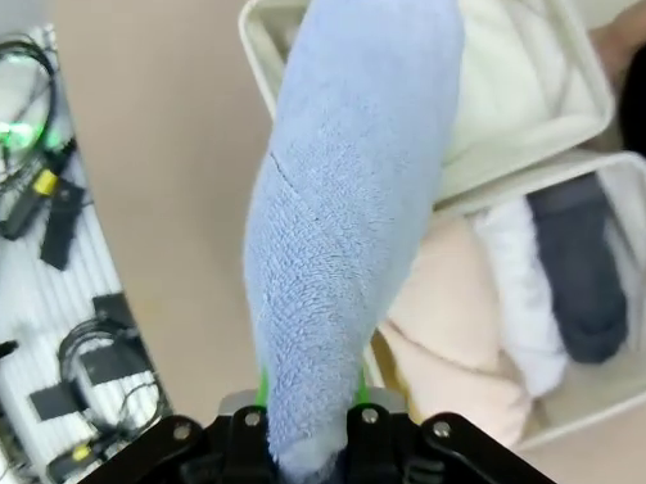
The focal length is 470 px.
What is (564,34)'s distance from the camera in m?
0.374

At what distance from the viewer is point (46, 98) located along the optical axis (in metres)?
0.670

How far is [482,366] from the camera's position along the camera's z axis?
33.4cm

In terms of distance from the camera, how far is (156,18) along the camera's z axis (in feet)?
1.681

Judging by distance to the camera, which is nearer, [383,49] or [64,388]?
[383,49]

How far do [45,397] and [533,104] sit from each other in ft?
3.042

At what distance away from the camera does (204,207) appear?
52.6cm

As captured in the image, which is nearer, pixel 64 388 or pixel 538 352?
pixel 538 352

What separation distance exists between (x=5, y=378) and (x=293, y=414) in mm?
963

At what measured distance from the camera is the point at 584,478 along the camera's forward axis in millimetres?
492

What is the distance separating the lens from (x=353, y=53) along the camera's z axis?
13.9 cm

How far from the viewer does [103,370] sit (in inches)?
28.38

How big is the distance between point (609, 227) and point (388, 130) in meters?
0.371

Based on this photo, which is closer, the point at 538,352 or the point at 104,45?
the point at 538,352

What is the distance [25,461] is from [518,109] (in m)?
1.093

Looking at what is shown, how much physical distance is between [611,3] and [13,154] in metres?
1.712

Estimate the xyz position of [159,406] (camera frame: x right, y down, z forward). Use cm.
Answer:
(-27.4, 27.9, 72.4)

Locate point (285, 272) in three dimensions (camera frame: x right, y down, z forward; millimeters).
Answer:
(-9, 8, 119)

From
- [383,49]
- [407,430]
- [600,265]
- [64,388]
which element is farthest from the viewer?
[64,388]

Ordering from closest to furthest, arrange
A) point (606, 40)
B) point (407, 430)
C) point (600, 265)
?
1. point (407, 430)
2. point (600, 265)
3. point (606, 40)

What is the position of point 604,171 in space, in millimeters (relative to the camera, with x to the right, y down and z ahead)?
(259, -63, 373)

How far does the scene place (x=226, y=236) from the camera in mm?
526
